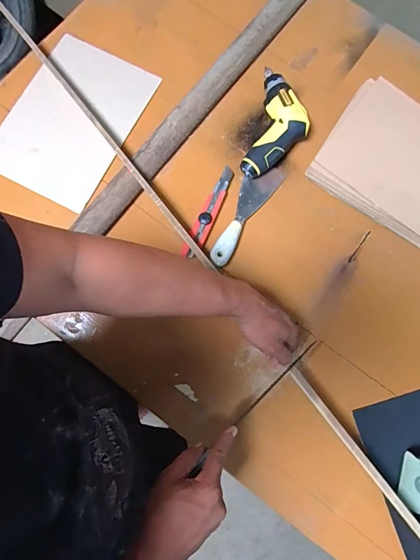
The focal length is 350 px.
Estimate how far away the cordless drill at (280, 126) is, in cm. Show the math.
Edge pixels: (278, 73), (252, 178)
Physical size ≈ 19.0 cm
Apparent size = √((278 - 252)² + (178 - 73)²) = 108 px
Distance from the camera = focal length × physical size / apparent size = 350 × 19.0 / 108 = 61.6 cm
